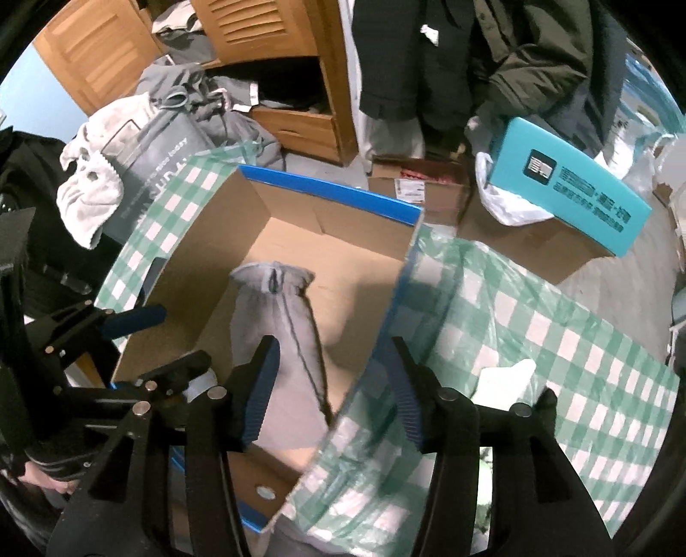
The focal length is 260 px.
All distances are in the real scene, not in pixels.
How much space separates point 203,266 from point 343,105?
0.617 meters

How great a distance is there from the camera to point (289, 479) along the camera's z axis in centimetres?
23.4

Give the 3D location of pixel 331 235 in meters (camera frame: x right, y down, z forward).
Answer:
(-0.001, -0.055, 0.340)

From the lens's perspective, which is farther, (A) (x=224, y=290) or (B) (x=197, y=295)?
(A) (x=224, y=290)

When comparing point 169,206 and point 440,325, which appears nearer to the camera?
point 440,325

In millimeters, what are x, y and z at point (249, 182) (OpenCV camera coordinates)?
(-106, -121, 312)

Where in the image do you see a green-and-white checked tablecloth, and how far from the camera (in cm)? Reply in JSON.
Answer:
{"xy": [536, 326], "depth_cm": 24.5}

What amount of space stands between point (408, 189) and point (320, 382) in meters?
0.535

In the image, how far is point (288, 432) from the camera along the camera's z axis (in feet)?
0.775

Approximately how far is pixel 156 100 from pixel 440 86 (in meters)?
0.725

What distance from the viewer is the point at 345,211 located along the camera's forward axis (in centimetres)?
26.9

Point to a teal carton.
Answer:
[570,184]

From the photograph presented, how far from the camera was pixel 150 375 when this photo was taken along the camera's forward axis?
11.3 centimetres

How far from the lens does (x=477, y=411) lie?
6.4 cm

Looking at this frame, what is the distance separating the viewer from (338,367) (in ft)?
0.920

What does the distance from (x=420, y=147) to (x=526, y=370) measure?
670 mm

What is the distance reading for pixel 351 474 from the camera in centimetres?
22.0

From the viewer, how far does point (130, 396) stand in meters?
0.095

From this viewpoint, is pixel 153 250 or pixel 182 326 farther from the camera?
pixel 153 250
